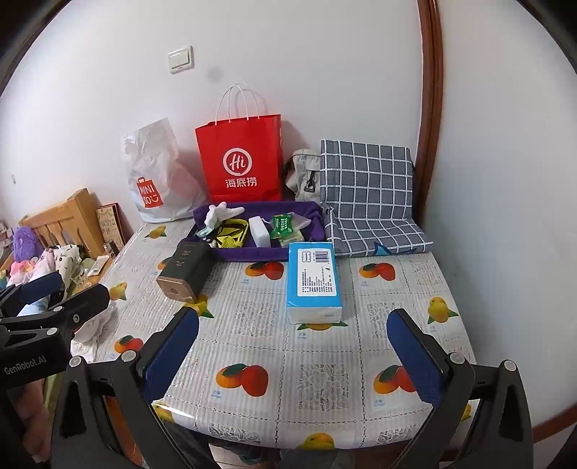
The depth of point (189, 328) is 95 mm.
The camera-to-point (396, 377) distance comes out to 280 mm.
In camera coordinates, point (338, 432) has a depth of 224 mm.
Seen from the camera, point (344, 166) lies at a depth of 539 mm.
